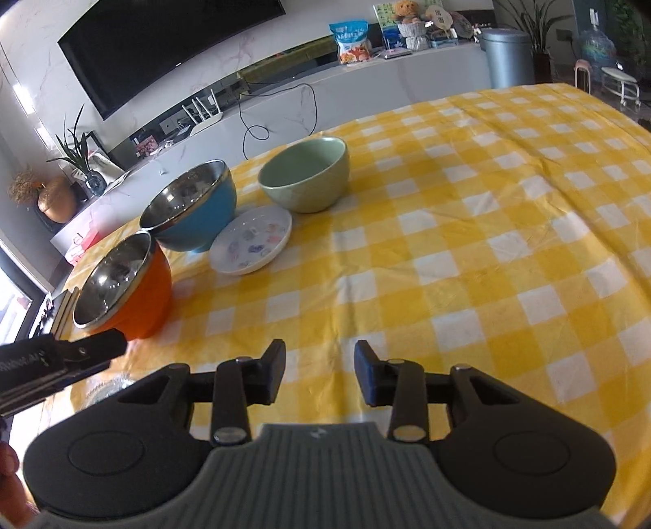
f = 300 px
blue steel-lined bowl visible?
yes

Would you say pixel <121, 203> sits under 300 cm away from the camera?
yes

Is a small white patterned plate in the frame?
yes

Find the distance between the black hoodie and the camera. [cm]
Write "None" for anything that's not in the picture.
None

